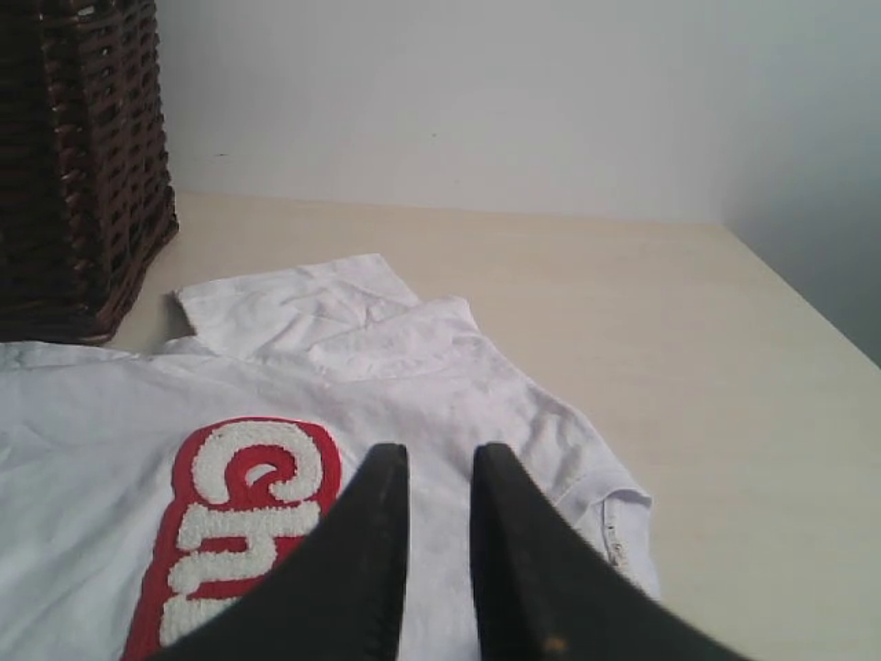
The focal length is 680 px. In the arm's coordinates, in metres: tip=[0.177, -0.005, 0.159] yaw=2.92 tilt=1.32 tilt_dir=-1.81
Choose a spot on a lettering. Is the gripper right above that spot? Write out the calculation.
Lettering: at (241, 511)
Going straight down, the gripper lands: below the image
Offset right in the image ≈ -0.075 m
Offset up in the image ≈ 0.127 m
Image right, in the arm's axes = (cos(yaw), sin(yaw)) = (cos(2.92), sin(2.92)) = (-0.976, 0.220)
Image up, in the arm's axes = (-sin(yaw), cos(yaw)) = (-0.220, -0.976)
Move = offset right * image right + offset up * image up = -0.075 * (-0.976, 0.220) + 0.127 * (-0.220, -0.976) = (0.045, -0.140) m
Goal = tip + move = (0.177, -0.005) + (0.045, -0.140) = (0.222, -0.145) m
Length of the move = sqrt(0.045^2 + (-0.140)^2) = 0.147 m
Lined up (within 0.02 m)? 0.147 >= 0.02, so no
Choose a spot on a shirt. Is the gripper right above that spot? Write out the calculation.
Shirt: at (415, 358)
Going straight down, the gripper lands: below the image
Offset right in the image ≈ 0.003 m
Offset up in the image ≈ 0.264 m
Image right, in the arm's axes = (cos(yaw), sin(yaw)) = (cos(2.92), sin(2.92)) = (-0.976, 0.220)
Image up, in the arm's axes = (-sin(yaw), cos(yaw)) = (-0.220, -0.976)
Move = offset right * image right + offset up * image up = 0.003 * (-0.976, 0.220) + 0.264 * (-0.220, -0.976) = (-0.061, -0.257) m
Goal = tip + move = (0.177, -0.005) + (-0.061, -0.257) = (0.116, -0.262) m
Length of the move = sqrt((-0.061)^2 + (-0.257)^2) = 0.264 m
Lined up (within 0.02 m)? 0.264 >= 0.02, so no
